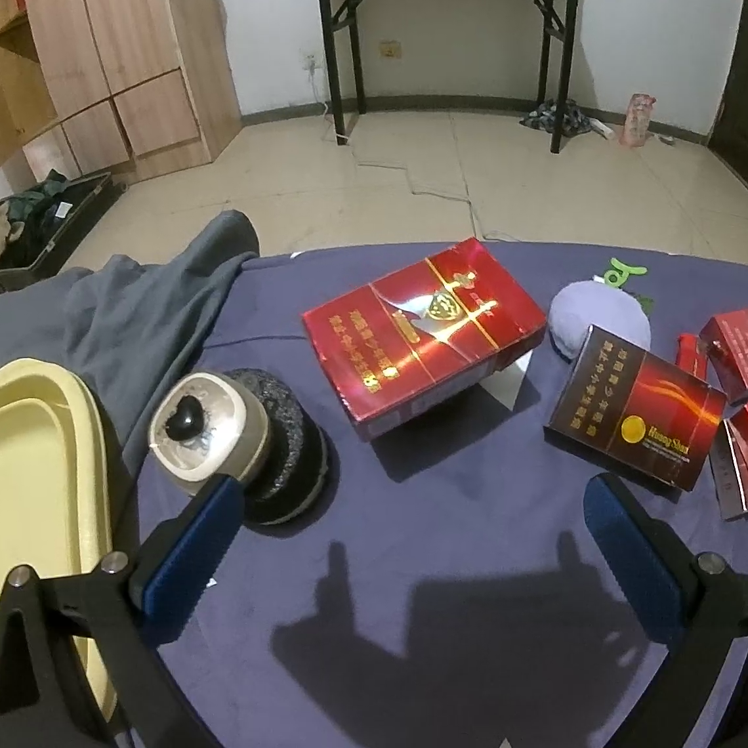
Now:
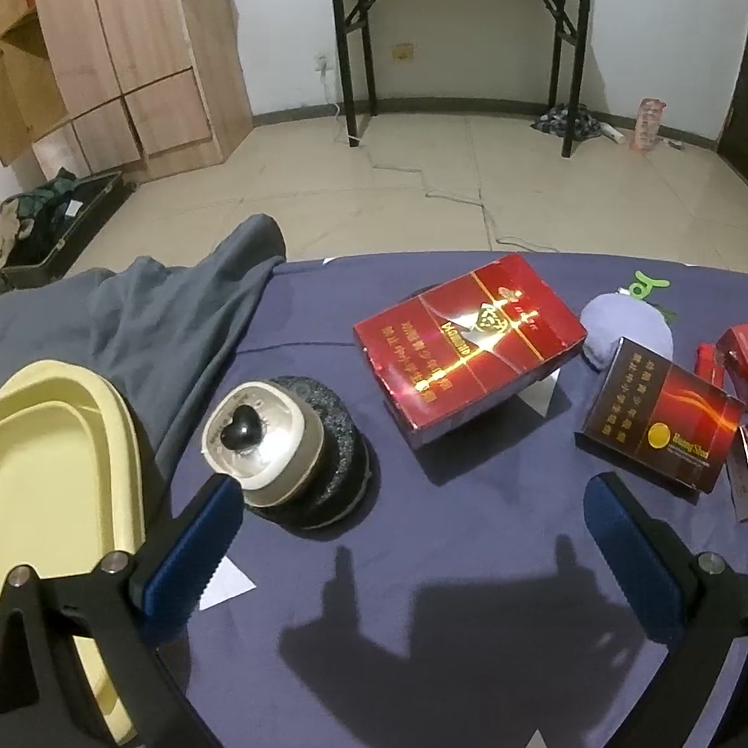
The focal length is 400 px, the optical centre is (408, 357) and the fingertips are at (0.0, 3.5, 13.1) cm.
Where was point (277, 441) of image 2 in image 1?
[218, 432]
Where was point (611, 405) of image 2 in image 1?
[580, 396]
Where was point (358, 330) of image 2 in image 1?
[306, 319]
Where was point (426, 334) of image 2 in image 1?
[374, 323]
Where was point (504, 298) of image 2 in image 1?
[458, 285]
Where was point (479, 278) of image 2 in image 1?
[434, 265]
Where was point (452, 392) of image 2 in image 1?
[398, 381]
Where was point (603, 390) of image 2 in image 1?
[571, 381]
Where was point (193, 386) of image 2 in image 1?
[160, 381]
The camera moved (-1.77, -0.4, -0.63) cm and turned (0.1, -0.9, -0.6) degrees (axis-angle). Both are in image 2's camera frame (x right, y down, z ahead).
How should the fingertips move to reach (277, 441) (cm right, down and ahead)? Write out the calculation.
In image 1: (218, 432)
Lens distortion: too large to triangulate
Depth by eye ≈ 13.3 cm
Right of the camera ≈ -4.6 cm
Down from the camera ≈ 3.0 cm
From the fingertips = (right, down, depth) − fingertips = (-4.6, 3.0, 13.3) − (0.0, 3.5, 13.1) = (-4.6, -0.5, 0.2) cm
Between the fingers? maybe
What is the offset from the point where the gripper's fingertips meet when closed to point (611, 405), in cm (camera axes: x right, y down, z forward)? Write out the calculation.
In image 1: (580, 396)
Lens distortion: too large to triangulate
Depth by eye ≈ 17.8 cm
Right of the camera ≈ 10.0 cm
Down from the camera ≈ 2.4 cm
From the fingertips = (right, down, depth) − fingertips = (10.0, 2.4, 17.8) − (0.0, 3.5, 13.1) = (10.0, -1.1, 4.7) cm
Between the fingers? no
